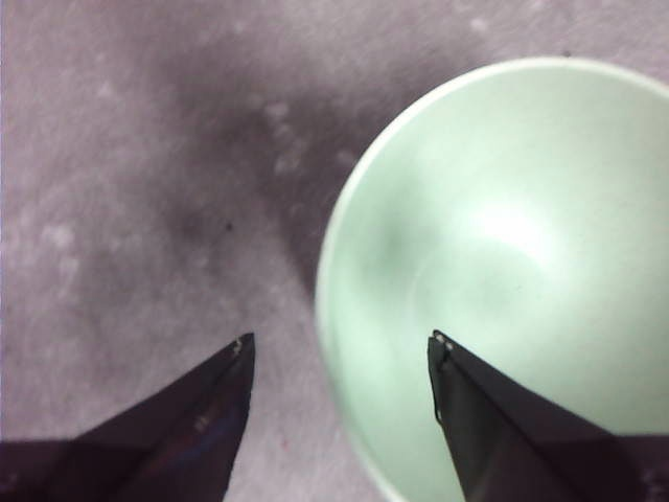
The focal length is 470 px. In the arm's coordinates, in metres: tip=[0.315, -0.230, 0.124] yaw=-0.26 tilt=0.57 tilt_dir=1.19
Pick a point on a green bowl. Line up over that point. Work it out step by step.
Green bowl: at (500, 222)
Where the gripper would land: (340, 348)
Offset right in the image ~ 0.080 m
Offset up in the image ~ 0.058 m
Image right, in the arm's axes = (cos(yaw), sin(yaw)) = (cos(-0.26), sin(-0.26)) = (0.966, -0.257)
Image up, in the arm's axes = (-sin(yaw), cos(yaw)) = (0.257, 0.966)
Move = offset right * image right + offset up * image up = 0.080 * (0.966, -0.257) + 0.058 * (0.257, 0.966) = (0.092, 0.035) m
Target = tip + move = (0.315, -0.230) + (0.092, 0.035) = (0.407, -0.195) m
Length of the move = sqrt(0.092**2 + 0.035**2) = 0.098 m
Lined up before moving (within 0.02 m)? 0.098 >= 0.02, so no
